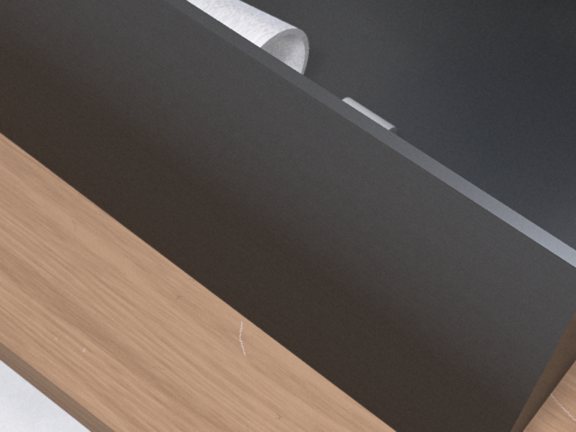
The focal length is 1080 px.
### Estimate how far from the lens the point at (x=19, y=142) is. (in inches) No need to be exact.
20

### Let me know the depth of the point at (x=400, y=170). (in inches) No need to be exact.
13

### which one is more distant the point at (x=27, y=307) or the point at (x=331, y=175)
point at (x=27, y=307)

